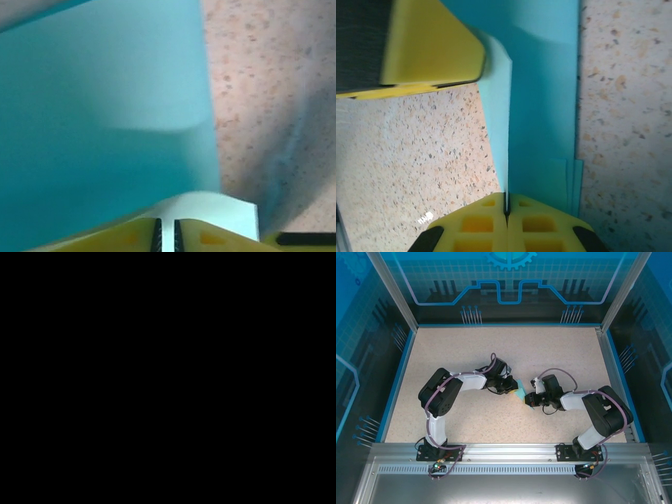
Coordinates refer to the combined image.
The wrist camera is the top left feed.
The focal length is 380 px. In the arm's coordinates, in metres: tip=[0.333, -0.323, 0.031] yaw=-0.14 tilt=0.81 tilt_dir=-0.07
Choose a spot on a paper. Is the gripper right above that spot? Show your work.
Paper: at (46, 136)
Going straight down, the gripper lands at: (124, 204)
Error right in the picture ≈ -0.019 m
Error up in the picture ≈ 0.030 m
Picture right, in the arm's axes = (cos(yaw), sin(yaw)) = (cos(-0.14), sin(-0.14)) = (0.990, -0.140)
Picture up, in the arm's axes = (-sin(yaw), cos(yaw)) = (0.140, 0.990)
Move = error right × picture right + error up × picture up = -0.019 × (0.990, -0.140) + 0.030 × (0.140, 0.990) = (-0.015, 0.032) m
Goal = tip + move = (0.333, -0.323) + (-0.015, 0.032) = (0.318, -0.291) m
Distance to move = √((-0.015)² + 0.032²) = 0.035 m
Lined up (within 0.02 m)? 0.035 ≥ 0.02, so no
